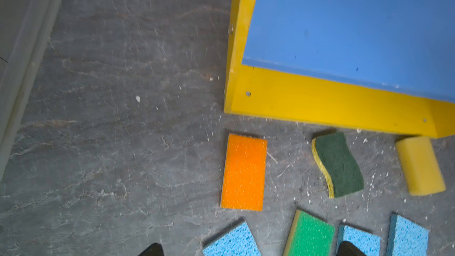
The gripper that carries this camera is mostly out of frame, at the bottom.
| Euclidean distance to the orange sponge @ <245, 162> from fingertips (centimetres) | 20.9 |
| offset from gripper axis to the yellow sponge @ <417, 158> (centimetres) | right 34.7 and down 8.9 |
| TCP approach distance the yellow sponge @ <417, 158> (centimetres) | 26.5 |
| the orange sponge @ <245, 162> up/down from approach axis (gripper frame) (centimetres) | down 6.1 |
